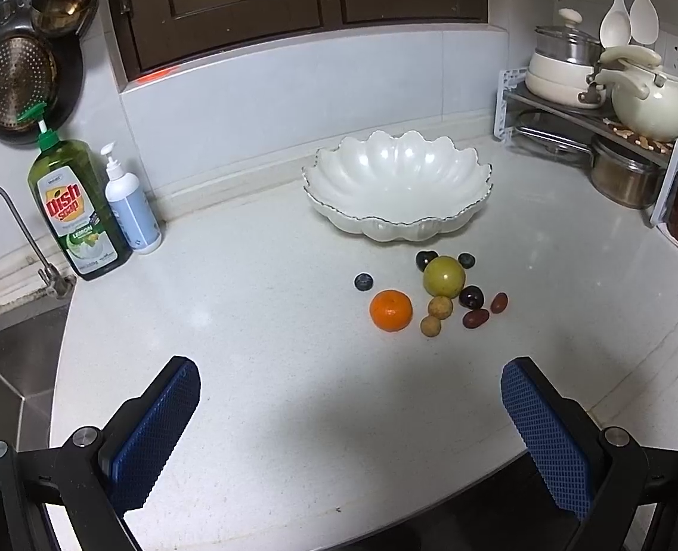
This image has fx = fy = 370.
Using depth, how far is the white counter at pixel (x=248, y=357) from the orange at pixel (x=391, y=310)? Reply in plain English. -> The direct distance between the white counter at pixel (x=248, y=357) and the orange at pixel (x=391, y=310) works out to 0.163m.
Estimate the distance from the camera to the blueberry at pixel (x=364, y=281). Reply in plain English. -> The depth of the blueberry at pixel (x=364, y=281) is 0.439m.
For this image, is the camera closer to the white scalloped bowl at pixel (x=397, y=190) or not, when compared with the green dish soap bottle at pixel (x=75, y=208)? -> No.
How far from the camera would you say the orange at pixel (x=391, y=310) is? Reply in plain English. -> The scene depth at the orange at pixel (x=391, y=310) is 0.380m.
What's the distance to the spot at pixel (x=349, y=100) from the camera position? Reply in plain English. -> From the viewpoint of this photo, the spot at pixel (x=349, y=100) is 0.614m away.
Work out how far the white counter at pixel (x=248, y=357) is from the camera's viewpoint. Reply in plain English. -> From where the picture was taken, the white counter at pixel (x=248, y=357) is about 0.388m away.
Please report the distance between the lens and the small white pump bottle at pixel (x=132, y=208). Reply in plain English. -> From the viewpoint of this photo, the small white pump bottle at pixel (x=132, y=208) is 0.489m away.
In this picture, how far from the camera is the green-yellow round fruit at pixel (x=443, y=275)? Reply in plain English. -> In camera coordinates, the green-yellow round fruit at pixel (x=443, y=275) has a depth of 0.394m.
